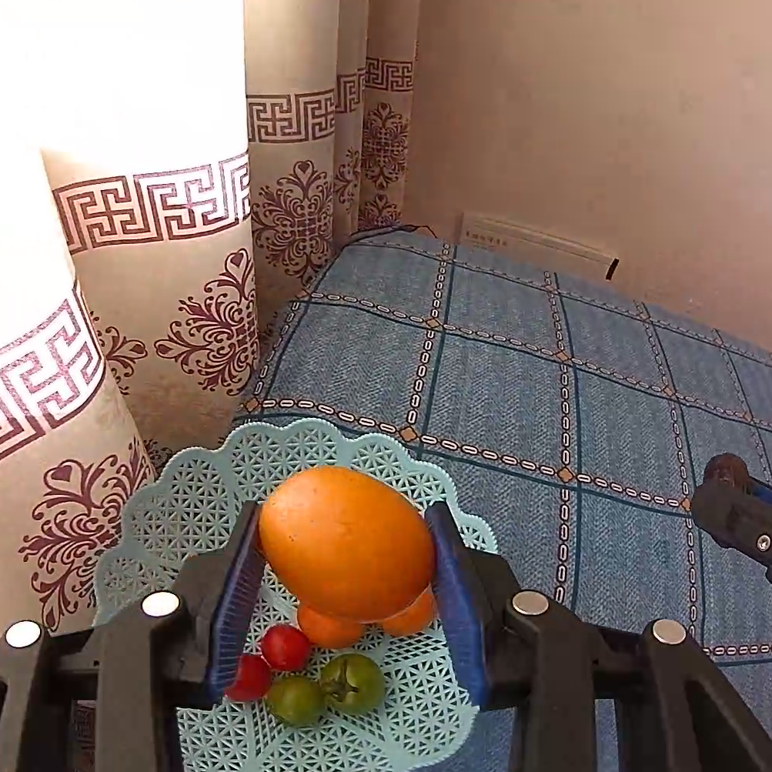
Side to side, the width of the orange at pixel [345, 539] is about 1.6 inches.
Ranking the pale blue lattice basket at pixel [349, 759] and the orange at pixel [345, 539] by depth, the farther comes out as the pale blue lattice basket.
